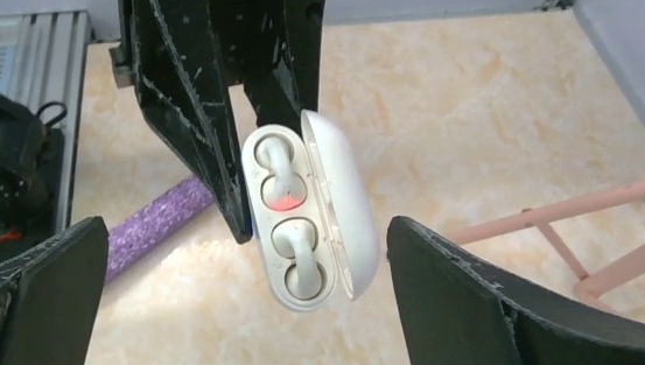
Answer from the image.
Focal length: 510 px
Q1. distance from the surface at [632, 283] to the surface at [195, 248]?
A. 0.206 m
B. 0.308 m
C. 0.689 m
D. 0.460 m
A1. D

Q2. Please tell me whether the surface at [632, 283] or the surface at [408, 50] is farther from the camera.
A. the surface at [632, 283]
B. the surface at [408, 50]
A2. B

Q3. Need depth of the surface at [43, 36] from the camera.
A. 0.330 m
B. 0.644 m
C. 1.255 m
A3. B

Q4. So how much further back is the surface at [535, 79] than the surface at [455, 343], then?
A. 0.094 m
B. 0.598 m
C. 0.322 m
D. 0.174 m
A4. B

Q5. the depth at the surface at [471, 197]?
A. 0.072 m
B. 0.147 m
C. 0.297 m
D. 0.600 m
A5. D

